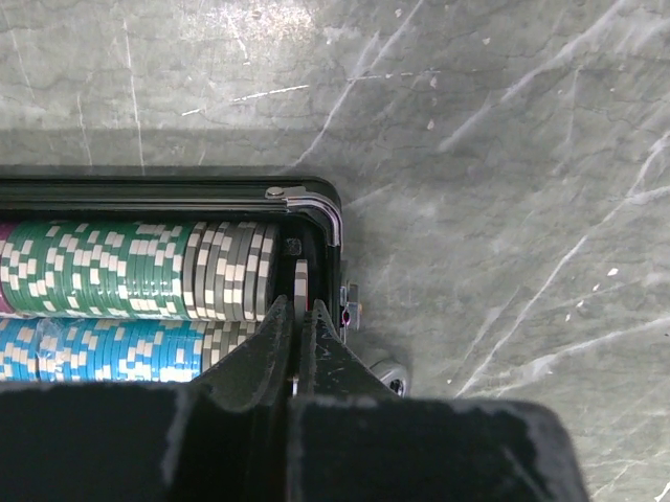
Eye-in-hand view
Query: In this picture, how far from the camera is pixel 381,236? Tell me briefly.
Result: Pixel 381,236 is at a depth of 7.9 in.
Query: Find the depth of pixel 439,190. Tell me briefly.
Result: The image puts pixel 439,190 at a depth of 7.5 in.
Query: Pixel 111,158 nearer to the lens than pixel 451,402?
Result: Nope
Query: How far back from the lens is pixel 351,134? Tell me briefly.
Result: In camera coordinates, pixel 351,134 has a depth of 7.1 in.
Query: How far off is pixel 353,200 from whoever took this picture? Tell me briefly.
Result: Looking through the camera, pixel 353,200 is about 7.6 in away.
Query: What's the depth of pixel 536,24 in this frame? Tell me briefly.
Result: Pixel 536,24 is at a depth of 6.3 in.
